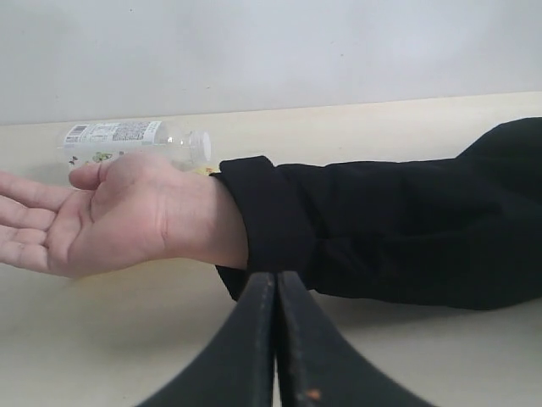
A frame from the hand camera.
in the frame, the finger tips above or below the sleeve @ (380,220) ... below
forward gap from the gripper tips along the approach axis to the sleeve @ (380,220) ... 15.3 centimetres
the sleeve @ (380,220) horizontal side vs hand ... right
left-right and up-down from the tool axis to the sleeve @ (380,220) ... right: 7.4 centimetres, then down: 4.6 centimetres
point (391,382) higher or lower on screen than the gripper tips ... lower
